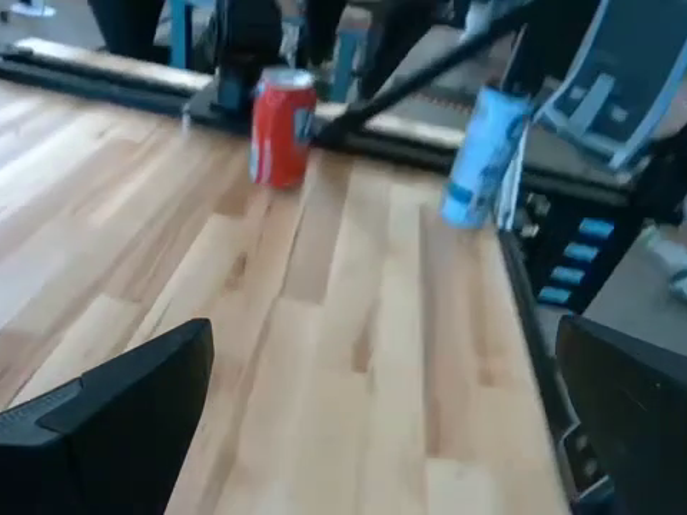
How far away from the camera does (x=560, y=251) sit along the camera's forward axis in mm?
695

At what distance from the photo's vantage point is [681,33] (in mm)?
1897

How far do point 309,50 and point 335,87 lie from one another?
141.4cm

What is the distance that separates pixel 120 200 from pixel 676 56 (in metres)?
2.308

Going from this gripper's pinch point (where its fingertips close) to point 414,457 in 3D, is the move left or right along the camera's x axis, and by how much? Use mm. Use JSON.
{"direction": "right", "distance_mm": 37}

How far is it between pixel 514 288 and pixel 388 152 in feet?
0.907

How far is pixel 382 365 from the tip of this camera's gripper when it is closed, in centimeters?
26.5

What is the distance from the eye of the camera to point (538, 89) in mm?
572

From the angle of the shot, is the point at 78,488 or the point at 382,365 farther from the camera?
the point at 382,365

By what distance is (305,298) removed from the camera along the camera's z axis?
1.343ft

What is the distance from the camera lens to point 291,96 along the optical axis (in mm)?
474

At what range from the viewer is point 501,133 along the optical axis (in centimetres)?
47.8

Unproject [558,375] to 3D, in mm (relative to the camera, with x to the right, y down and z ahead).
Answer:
(182, 100, 389)

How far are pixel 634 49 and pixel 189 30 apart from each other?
6.222 ft

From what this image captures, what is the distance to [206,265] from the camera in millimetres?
420

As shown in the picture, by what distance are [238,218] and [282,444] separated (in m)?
0.258

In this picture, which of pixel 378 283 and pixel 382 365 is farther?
pixel 378 283

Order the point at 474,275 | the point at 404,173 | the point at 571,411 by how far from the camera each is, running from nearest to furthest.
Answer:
the point at 571,411
the point at 474,275
the point at 404,173

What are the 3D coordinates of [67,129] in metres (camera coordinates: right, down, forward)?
(-0.339, -0.158, 0.566)

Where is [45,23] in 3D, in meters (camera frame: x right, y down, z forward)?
(-2.321, -1.819, 3.571)

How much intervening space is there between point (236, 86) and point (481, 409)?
1.630ft

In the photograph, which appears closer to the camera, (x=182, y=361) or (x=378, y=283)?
(x=182, y=361)

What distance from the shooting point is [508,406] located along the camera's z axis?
1.165ft

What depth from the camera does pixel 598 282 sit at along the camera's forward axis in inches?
28.07

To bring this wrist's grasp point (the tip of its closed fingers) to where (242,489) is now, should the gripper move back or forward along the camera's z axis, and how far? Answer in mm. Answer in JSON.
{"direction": "forward", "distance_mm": 161}

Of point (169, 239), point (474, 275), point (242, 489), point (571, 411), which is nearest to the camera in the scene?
point (242, 489)

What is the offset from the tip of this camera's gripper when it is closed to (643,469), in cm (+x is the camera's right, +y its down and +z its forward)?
(4.2, 1.7, -3.0)
